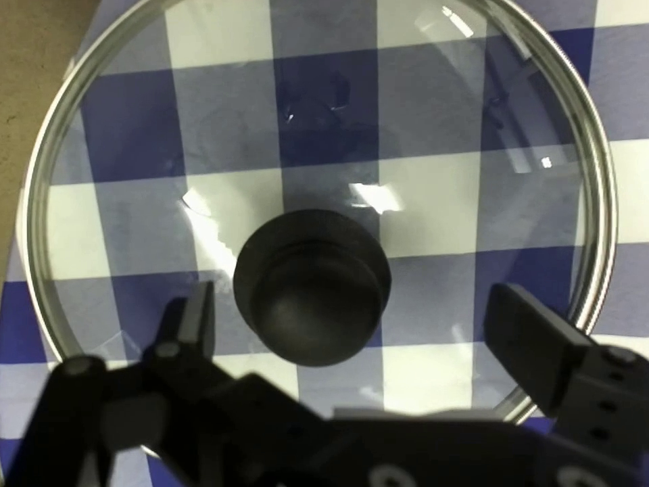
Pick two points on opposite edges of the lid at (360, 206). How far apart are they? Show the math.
Real size ≈ 24.3 cm
Endpoints: (24, 197), (613, 213)
Size in the image = sqrt((613 - 24)^2 + (213 - 197)^2) = 589 px
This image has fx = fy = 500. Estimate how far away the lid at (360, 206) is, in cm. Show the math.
Distance = focal length * real size / size in the image = 500 * 24.3 / 589 = 20.6 cm
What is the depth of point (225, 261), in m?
0.224
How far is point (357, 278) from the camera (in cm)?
16.2
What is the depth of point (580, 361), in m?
0.117
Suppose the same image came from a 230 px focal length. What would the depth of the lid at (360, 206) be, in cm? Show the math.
Distance = focal length * real size / size in the image = 230 * 24.3 / 589 = 9.5 cm
